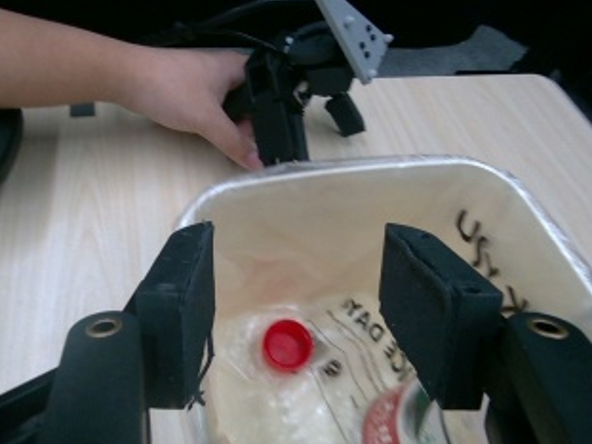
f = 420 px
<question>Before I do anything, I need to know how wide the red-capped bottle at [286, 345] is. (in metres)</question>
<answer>0.033 metres</answer>
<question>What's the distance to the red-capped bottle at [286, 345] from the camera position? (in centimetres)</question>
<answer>26.8 centimetres</answer>
